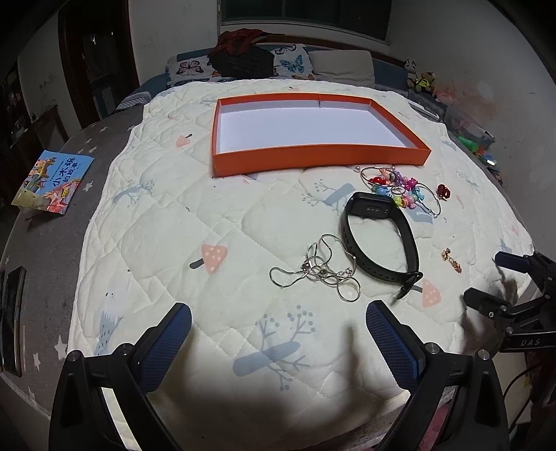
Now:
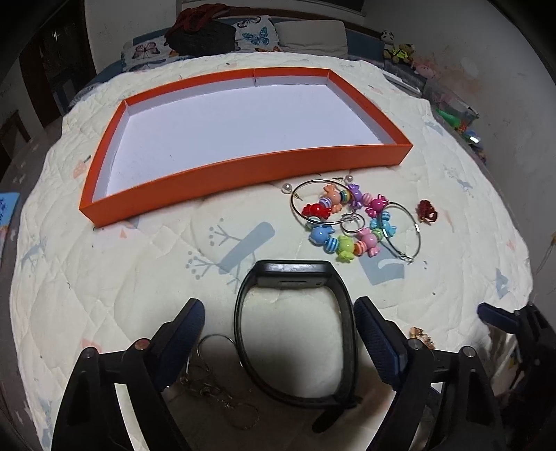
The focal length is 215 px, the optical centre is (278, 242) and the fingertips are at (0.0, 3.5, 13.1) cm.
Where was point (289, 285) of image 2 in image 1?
[370, 212]
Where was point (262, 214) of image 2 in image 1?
[346, 179]
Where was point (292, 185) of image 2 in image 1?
[360, 167]
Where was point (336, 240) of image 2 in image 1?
[391, 195]
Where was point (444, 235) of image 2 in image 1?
[457, 208]
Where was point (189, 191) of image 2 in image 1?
[294, 161]
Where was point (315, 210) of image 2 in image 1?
[376, 180]
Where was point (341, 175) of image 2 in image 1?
[387, 166]
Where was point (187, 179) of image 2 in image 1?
[293, 152]
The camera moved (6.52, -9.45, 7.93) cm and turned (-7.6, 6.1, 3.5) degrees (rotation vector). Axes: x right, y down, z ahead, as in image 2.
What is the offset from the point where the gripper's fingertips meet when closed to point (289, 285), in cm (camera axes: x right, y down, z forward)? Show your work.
Same point in image 1: (370, 212)
Lens distortion: small
With the camera's turn undone = (370, 212) rotated by (7.6, -6.1, -3.5) degrees = (343, 179)
Shift in y = 179 - 285 = -106 px
Pixels from centre = 179 - 242 = -63 px
Depth = (focal length × move down - pixels from centre × move ahead) / shift = (215 × (-9.45) - (-63) × 7.93) / (-106) = (-2031.75 - (-499.59)) / (-106) = -1532.16 / (-106) = 14.5 cm
Right of the camera = (x - centre x) × depth / focal length = (289 - 278) × 14.5 / 215 = 0.7 cm
Down from the camera = (y - centre y) × depth / focal length = (285 - 242) × 14.5 / 215 = 2.9 cm
From the fingertips = (right, down, depth) - fingertips = (0.7, 2.9, 14.5) - (0.0, 3.5, 13.1) = (0.7, -0.6, 1.4) cm
Between the fingers? maybe
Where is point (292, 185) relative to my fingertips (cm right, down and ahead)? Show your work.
Same point in image 1: (360, 167)
Lens distortion: too large to triangulate
Depth ≈ 18.6 cm
Right of the camera ≈ 1.3 cm
Down from the camera ≈ -5.1 cm
From the fingertips = (right, down, depth) - fingertips = (1.3, -5.1, 18.6) - (0.0, 3.5, 13.1) = (1.3, -8.6, 5.5) cm
Between the fingers? no
